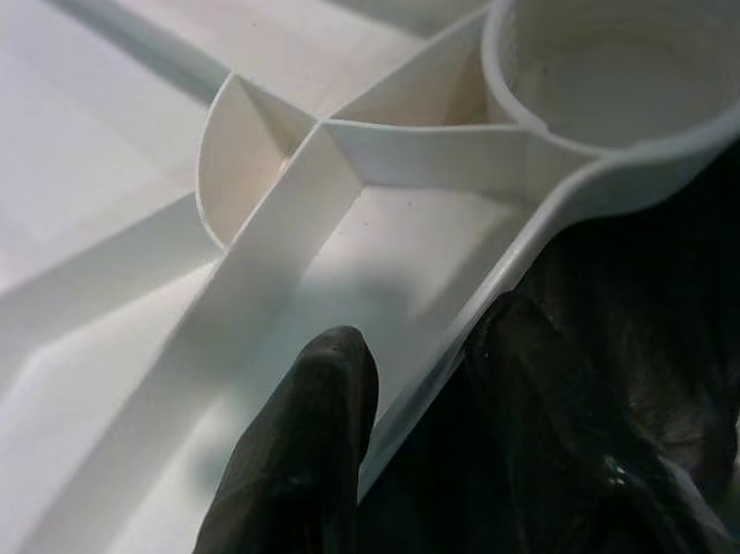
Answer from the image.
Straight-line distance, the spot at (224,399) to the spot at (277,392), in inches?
Approx. 3.3 inches.

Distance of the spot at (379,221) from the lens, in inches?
Approx. 5.4 inches.

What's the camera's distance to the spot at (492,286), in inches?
Approx. 3.4 inches.

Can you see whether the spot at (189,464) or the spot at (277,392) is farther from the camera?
The spot at (189,464).

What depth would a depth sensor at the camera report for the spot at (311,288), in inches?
Approx. 5.4 inches.

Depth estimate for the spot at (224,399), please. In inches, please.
Approx. 5.5 inches.

